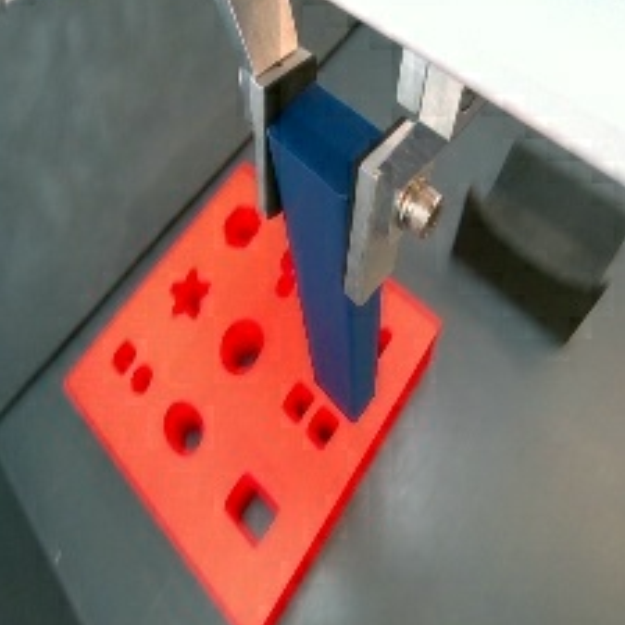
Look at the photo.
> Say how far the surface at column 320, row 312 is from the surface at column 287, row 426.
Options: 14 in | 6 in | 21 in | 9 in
6 in
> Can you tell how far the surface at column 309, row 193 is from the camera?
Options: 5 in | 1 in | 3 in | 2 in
5 in
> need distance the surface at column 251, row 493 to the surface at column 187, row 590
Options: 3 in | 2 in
3 in
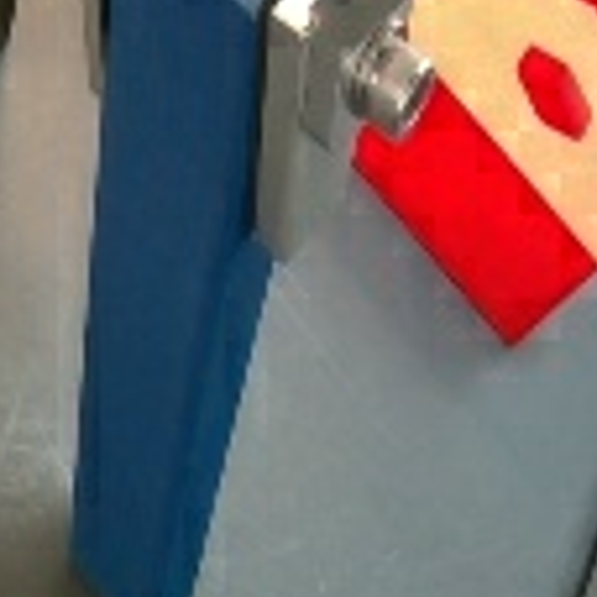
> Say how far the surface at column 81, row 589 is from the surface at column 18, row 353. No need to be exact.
2 in
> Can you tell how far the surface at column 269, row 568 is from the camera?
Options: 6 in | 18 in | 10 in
10 in
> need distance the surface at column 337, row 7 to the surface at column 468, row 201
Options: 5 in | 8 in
8 in
